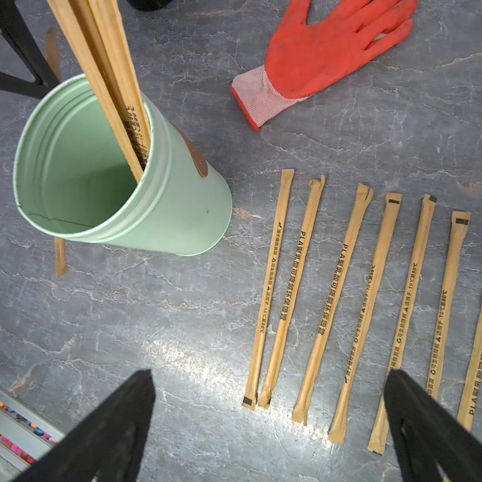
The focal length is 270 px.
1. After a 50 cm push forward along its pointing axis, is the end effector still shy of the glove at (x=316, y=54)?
No.
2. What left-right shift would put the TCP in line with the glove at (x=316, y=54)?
Right by 0.055 m.
